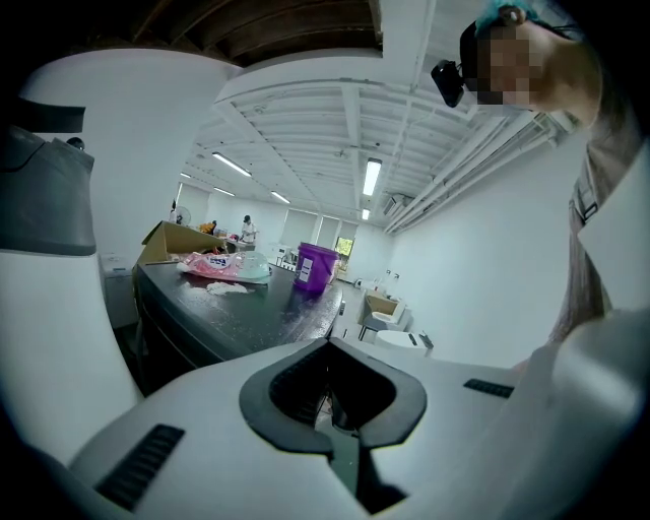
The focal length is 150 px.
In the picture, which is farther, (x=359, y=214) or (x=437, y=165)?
(x=359, y=214)

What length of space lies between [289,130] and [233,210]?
3445mm

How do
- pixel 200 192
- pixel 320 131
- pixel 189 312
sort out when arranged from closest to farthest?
pixel 189 312 → pixel 320 131 → pixel 200 192

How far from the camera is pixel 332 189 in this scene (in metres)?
3.873

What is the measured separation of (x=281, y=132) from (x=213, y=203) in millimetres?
3817

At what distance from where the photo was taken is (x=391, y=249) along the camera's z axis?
4.356 m

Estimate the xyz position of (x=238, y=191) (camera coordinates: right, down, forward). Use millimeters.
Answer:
(-2579, -2147, 4015)

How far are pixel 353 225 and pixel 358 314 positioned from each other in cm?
256.3

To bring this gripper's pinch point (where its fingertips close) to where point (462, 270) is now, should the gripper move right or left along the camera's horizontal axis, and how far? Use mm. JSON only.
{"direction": "right", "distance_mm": 1592}

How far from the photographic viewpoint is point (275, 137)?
210.4cm

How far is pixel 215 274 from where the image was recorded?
371 millimetres

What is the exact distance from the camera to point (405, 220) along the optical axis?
363.7 cm

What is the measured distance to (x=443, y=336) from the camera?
1.398 m

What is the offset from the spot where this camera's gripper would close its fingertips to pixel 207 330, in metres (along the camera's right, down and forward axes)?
(-0.187, 0.051, 0.082)

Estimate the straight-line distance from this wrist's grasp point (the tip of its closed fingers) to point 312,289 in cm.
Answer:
45.7

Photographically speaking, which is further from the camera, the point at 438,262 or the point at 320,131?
the point at 438,262

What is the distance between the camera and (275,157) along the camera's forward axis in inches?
108.97

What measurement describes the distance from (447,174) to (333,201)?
3117 millimetres

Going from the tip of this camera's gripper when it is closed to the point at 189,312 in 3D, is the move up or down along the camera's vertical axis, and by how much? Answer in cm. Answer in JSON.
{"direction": "down", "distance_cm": 3.3}

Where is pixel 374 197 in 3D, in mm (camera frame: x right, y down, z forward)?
(1189, -1561, 3404)

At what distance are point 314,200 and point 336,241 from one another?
4.459 ft

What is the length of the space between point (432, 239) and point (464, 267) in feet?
3.796

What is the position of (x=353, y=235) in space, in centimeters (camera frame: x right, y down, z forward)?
(86.3, -81.2, 439.0)

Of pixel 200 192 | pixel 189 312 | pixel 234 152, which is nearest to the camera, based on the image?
pixel 189 312

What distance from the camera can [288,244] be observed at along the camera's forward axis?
177.95 inches

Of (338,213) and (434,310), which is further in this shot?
(338,213)

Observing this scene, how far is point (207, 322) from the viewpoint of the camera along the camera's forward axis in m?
0.208
